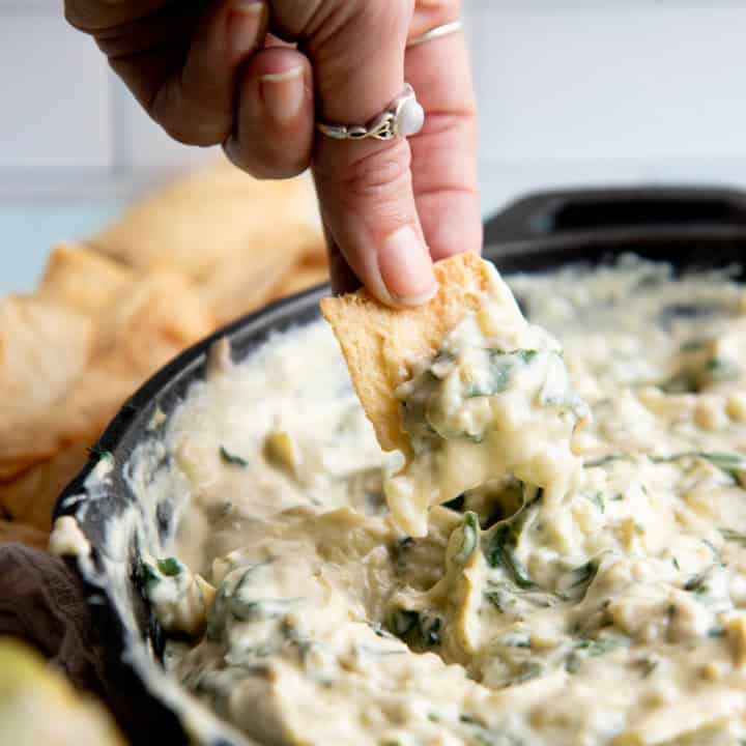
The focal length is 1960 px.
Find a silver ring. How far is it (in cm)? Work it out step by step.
Position in the image: (384, 121)
Edges: (326, 136), (424, 110)
Apparent size = √((424 - 326)² + (136 - 110)²) = 101 px
True size ≈ 1.9 cm
Depth = focal length × true size / apparent size = 1960 × 1.9 / 101 = 36.9 cm
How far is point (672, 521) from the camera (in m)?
0.401
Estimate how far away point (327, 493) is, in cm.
43.3
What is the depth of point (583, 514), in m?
0.386
